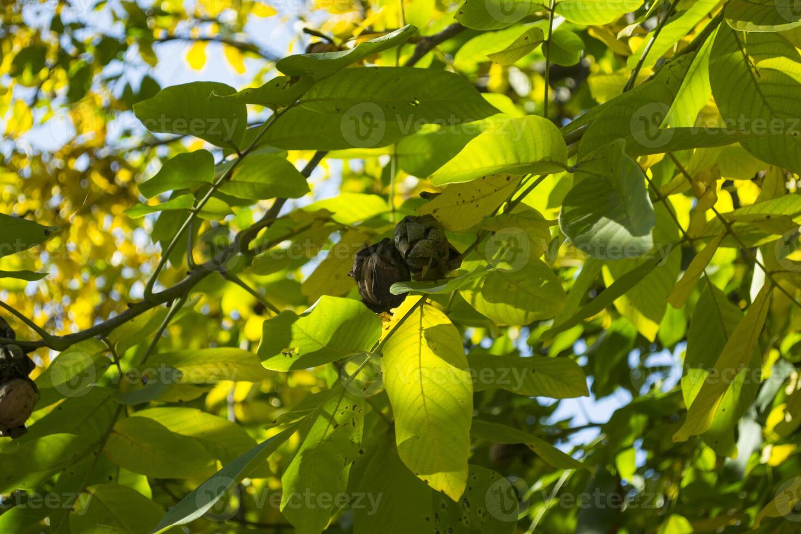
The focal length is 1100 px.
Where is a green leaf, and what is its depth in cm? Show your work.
Position in the image: (376, 108)
Opposite edges: (265, 134), (478, 92)
Apparent span = sqrt((478 - 265)**2 + (134 - 92)**2) = 217 px
Real span ~ 14.0 cm
Depth = focal length * real span / apparent span = 1100 * 14.0 / 217 = 71.0 cm
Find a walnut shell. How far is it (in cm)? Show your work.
Position in the image: (379, 275)
Opposite edges: (379, 242), (380, 312)
Apparent span = sqrt((380 - 379)**2 + (312 - 242)**2) = 70 px
Real span ~ 4.2 cm
Depth = focal length * real span / apparent span = 1100 * 4.2 / 70 = 66.0 cm
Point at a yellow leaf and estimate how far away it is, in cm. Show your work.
Position in the image: (429, 396)
Opposite edges: (415, 297), (445, 494)
Apparent span = sqrt((445 - 415)**2 + (494 - 297)**2) = 199 px
Real span ~ 11.3 cm
Depth = focal length * real span / apparent span = 1100 * 11.3 / 199 = 62.5 cm
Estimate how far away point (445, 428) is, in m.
0.615
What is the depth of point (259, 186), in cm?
82.7
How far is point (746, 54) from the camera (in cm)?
66.6
